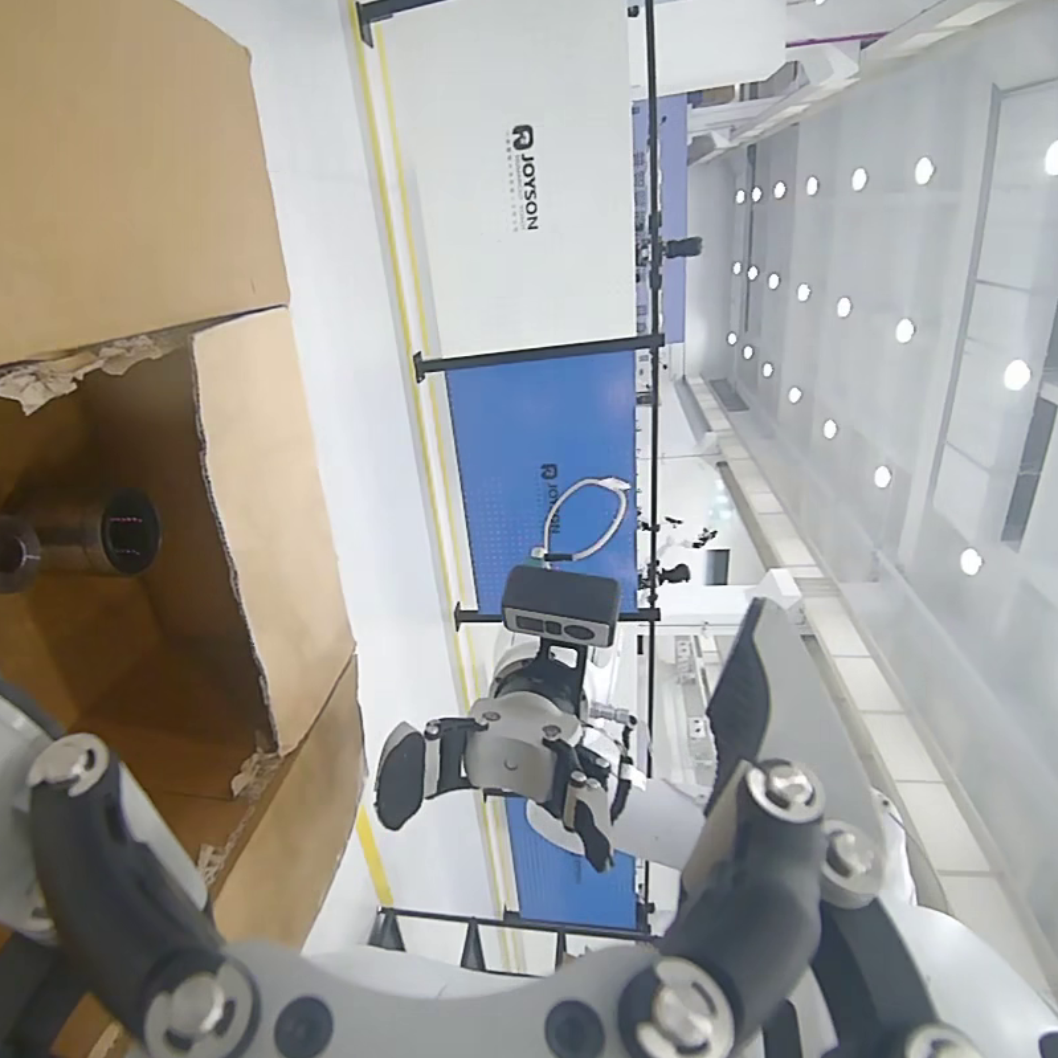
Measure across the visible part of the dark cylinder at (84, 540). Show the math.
True size: about 4.4 cm
Opposite edges: (84, 490), (84, 572)
Size in pixels = 572 - 490 = 82 px
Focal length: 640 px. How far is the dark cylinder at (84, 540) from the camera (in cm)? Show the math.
Depth = focal length * true size / size in pixels = 640 * 4.4 / 82 = 34.3 cm
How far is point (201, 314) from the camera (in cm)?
26.2
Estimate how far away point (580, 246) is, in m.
2.640
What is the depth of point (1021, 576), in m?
4.317
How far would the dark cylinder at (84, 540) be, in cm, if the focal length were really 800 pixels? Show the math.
Depth = focal length * true size / size in pixels = 800 * 4.4 / 82 = 42.9 cm
